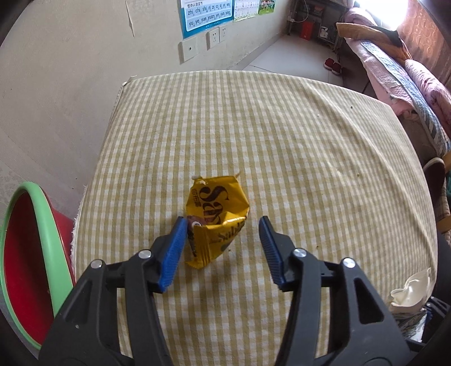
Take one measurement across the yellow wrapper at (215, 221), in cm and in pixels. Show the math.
Real size ≈ 3.7 cm
Edges: (188, 222), (244, 221)
Size in pixels = √((244 - 188)² + (222 - 221)²) = 56 px
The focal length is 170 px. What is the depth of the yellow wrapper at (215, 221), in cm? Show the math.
Distance from the camera = focal length × real size / size in pixels = 170 × 3.7 / 56 = 11.2 cm
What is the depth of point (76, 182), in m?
0.35
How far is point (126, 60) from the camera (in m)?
0.32
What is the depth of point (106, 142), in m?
0.17
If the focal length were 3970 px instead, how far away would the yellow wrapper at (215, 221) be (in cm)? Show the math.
Distance from the camera = focal length × real size / size in pixels = 3970 × 3.7 / 56 = 262.3 cm
